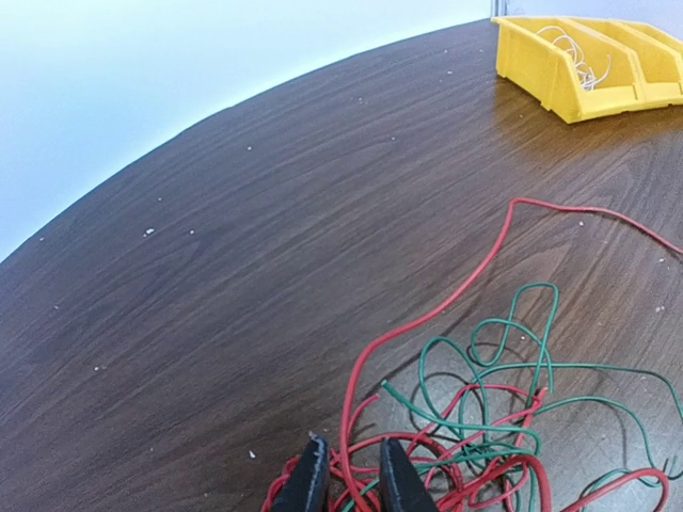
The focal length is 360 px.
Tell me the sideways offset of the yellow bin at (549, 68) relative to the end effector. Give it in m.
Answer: 0.205 m to the right.
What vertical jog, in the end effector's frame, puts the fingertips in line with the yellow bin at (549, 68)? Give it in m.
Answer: 0.154 m up.
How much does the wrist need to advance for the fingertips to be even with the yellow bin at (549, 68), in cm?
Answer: About 29.8 cm.
